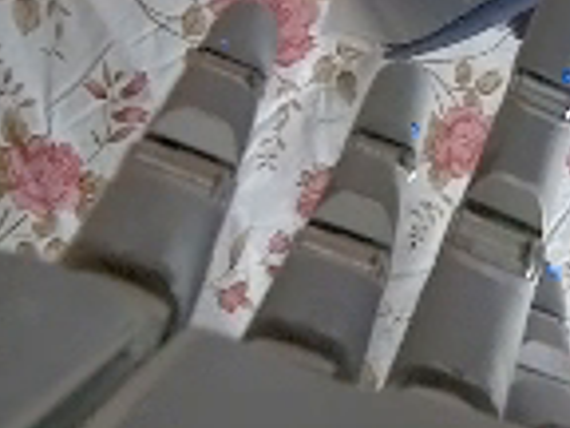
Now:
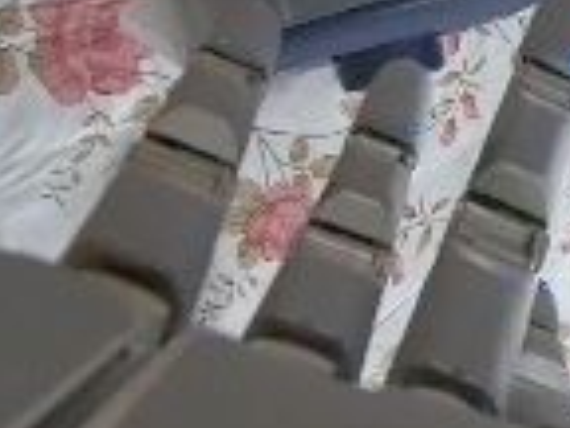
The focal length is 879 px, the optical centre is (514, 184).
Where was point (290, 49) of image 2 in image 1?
[474, 25]
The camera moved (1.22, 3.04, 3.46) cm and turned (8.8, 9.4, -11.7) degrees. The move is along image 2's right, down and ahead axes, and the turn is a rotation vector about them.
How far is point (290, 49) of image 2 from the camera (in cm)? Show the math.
In image 1: (474, 25)
Lens distortion: small, but non-square pixels can throw off triangulation
Estimated depth ≈ 30.0 cm
